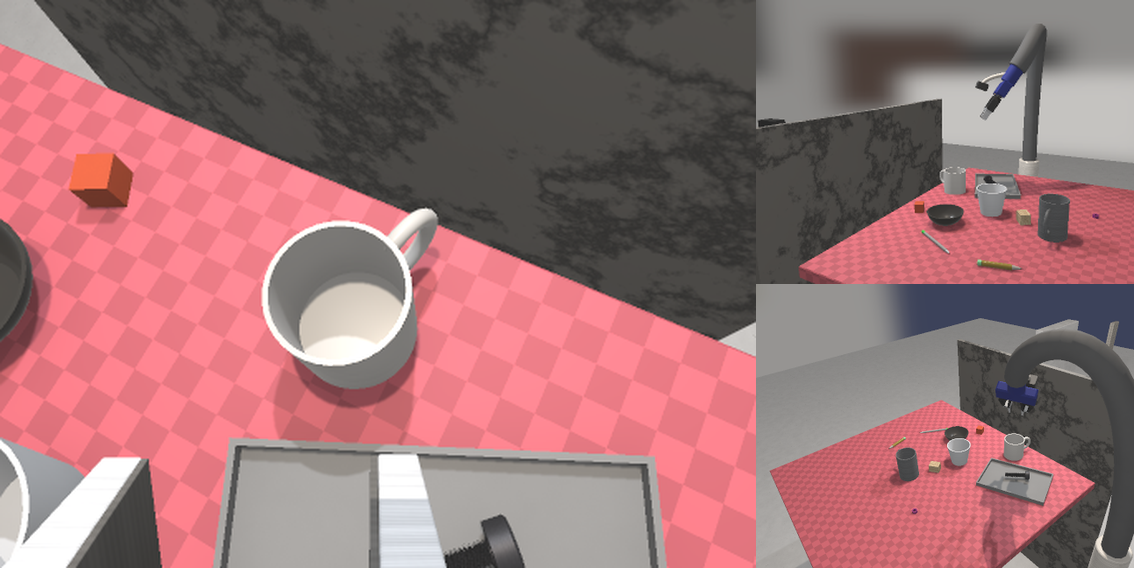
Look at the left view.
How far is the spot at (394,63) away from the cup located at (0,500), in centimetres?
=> 41.6 centimetres
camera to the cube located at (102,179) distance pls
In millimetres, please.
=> 386 millimetres
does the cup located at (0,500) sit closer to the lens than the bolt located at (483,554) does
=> No
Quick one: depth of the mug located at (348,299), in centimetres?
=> 36.7 centimetres
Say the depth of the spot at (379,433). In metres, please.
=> 0.343 metres
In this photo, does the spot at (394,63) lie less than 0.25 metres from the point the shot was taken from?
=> No
